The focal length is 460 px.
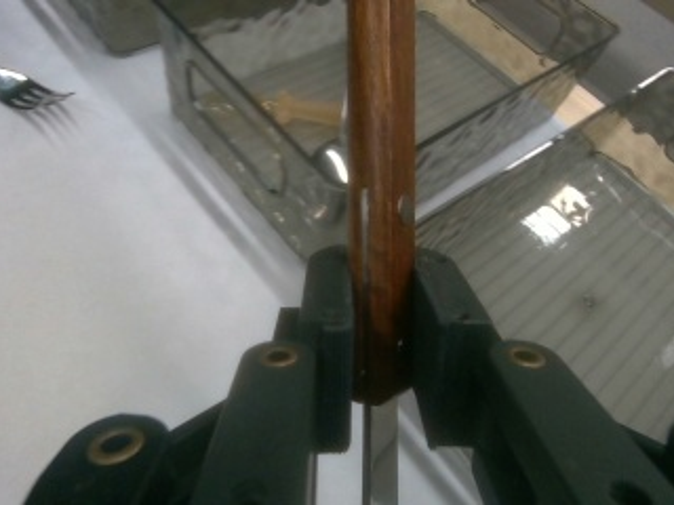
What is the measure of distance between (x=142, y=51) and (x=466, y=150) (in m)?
0.230

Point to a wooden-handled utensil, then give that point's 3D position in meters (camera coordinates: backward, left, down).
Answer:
(380, 158), at (-0.085, -0.008, -0.017)

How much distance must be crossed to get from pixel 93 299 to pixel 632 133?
0.369 meters

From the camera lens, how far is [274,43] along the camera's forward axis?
31.4 cm

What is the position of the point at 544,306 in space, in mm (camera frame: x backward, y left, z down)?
(-272, -123, 32)

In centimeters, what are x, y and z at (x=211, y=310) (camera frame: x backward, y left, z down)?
(-23.1, 6.3, 2.9)

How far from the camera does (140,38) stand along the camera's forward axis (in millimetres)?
307

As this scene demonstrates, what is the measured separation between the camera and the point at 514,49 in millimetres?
370

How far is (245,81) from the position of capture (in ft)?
1.038

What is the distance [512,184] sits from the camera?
0.247 m

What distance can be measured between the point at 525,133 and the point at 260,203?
217 millimetres

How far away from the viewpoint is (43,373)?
201 mm

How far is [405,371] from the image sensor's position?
8.9cm

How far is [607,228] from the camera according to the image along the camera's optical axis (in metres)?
0.316

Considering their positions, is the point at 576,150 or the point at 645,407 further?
the point at 576,150

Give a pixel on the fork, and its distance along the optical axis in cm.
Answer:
[7,83], 27.6 cm

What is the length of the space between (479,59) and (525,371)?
0.380 meters

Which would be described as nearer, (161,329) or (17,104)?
(161,329)
